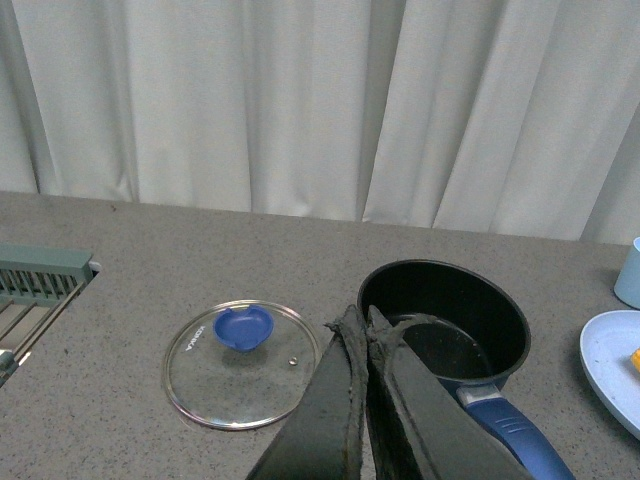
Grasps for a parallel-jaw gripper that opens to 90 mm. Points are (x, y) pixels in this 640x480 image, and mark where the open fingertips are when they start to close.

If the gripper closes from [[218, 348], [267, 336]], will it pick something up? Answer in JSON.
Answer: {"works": false, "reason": "too_narrow"}

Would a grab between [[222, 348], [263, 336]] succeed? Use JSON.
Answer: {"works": false, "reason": "too_narrow"}

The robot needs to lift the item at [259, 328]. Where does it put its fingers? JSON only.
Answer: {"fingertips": [[204, 350], [283, 342]]}

